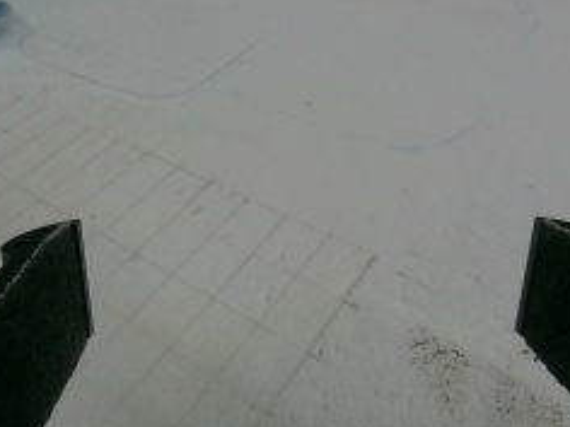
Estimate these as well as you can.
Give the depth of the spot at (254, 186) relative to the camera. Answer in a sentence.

From where the picture was taken, the spot at (254, 186) is about 22.5 centimetres away.

